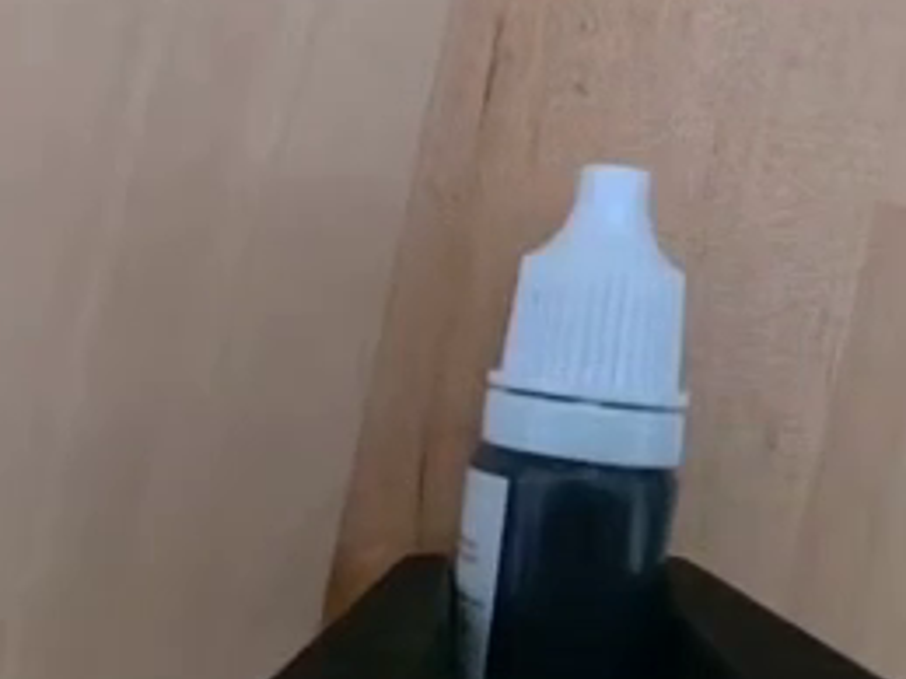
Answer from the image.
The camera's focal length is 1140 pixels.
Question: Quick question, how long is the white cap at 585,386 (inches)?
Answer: Roughly 1.0in at its longest.

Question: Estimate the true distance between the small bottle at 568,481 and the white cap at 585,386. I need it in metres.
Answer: My estimate is 0.008m.

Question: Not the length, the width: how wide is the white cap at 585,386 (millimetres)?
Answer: It measures about 14mm.

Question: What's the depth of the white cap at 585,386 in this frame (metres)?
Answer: Somewhere near 0.091m.

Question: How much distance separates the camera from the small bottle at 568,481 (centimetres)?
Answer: Depth: 9.1cm.

